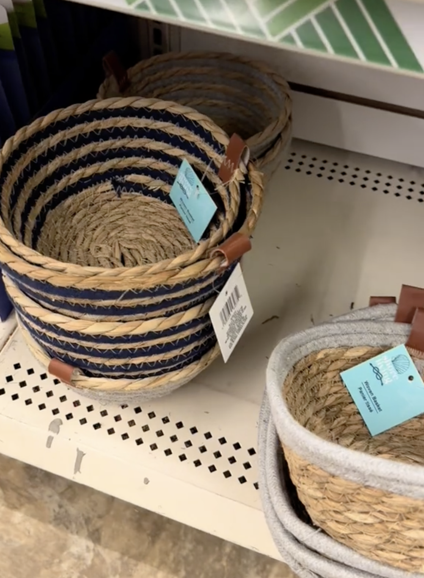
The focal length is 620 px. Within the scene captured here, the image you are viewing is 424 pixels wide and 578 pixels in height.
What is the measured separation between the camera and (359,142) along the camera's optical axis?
3.37ft

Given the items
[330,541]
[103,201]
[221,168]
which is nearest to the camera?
[330,541]

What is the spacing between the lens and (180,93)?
0.98 meters

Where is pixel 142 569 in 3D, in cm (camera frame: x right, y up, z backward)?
(-8, -34, -76)

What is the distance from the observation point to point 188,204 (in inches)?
30.2

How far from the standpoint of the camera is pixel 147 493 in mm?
717

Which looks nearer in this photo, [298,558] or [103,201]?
[298,558]

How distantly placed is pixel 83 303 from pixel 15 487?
38 centimetres

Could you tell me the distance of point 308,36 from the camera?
0.44 metres

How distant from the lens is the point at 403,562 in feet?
1.75

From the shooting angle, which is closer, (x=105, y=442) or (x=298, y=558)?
(x=298, y=558)

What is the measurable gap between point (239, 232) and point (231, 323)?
0.36 feet

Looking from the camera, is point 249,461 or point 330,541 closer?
point 330,541

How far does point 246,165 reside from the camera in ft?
2.17

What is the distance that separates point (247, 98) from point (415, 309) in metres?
0.49

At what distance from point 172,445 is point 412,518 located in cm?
32

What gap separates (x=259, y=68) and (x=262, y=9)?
50cm

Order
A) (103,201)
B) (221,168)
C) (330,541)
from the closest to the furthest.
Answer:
(330,541) → (221,168) → (103,201)

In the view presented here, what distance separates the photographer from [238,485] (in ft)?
2.32

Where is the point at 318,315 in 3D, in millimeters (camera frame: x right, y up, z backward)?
(145, -36, -847)

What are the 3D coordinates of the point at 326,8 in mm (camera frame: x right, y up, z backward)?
(79, 195, -433)

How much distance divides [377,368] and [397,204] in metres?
0.40

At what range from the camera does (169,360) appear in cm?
65
